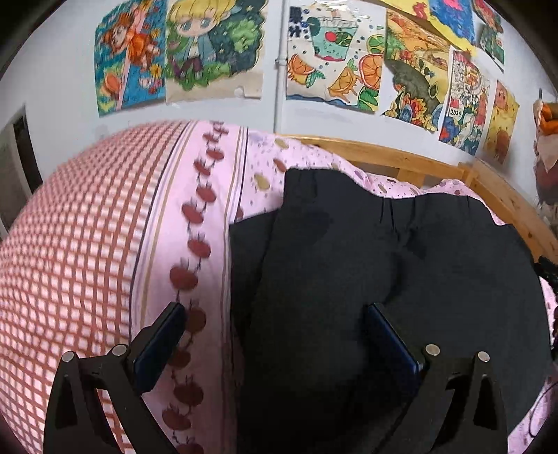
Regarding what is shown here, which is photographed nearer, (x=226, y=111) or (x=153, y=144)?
(x=153, y=144)

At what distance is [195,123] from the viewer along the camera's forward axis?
8.04 inches

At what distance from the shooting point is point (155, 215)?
12.5 cm

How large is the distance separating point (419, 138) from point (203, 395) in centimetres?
79.1

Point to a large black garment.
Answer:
[366, 272]

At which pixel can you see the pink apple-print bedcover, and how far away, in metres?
(216, 217), 0.160 metres

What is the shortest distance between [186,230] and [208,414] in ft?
0.394

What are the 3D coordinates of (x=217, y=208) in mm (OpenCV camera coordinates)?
(-47, -28, 164)

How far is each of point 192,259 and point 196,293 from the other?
0.073ft

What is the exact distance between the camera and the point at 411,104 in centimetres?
45.2

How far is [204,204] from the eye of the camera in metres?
0.156

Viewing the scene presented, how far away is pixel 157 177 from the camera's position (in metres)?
0.138

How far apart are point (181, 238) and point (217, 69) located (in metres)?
0.501

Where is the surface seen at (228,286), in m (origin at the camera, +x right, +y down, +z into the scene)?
(-0.032, 0.029, 0.139)

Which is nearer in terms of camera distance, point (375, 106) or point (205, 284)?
point (205, 284)

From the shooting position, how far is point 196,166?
16.6 cm

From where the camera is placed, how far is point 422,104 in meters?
0.443

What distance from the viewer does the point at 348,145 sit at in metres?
0.492

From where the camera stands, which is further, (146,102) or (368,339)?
(146,102)

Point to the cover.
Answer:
(69,244)
